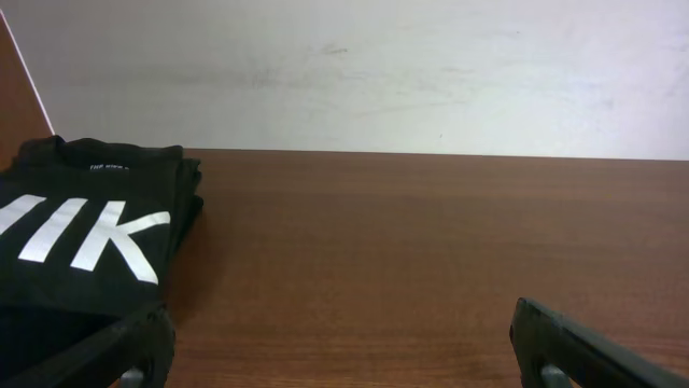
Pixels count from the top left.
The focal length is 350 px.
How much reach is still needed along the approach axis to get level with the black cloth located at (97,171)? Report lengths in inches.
10 in.

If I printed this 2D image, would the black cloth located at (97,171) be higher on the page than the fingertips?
Yes.

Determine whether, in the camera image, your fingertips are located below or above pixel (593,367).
Above.

